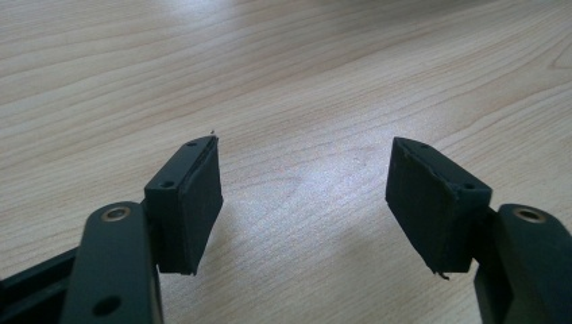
* **viewer distance to pixel x=309, y=197:** 126 mm
* **true distance pixel x=556, y=115 to pixel x=309, y=197:** 149 mm
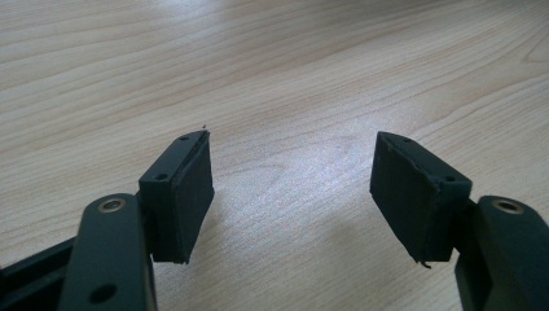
* **viewer distance to pixel x=503, y=16:** 204 mm
* **true distance pixel x=259, y=101 to pixel x=317, y=40:** 61 mm
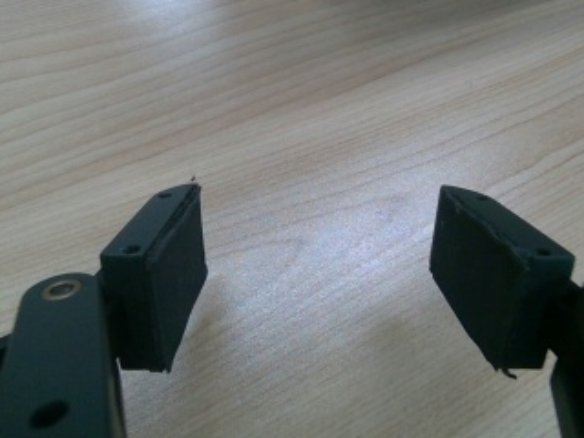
* **viewer distance to pixel x=108, y=24:** 179 mm
* **true distance pixel x=365, y=252 to pixel x=572, y=72:** 142 mm
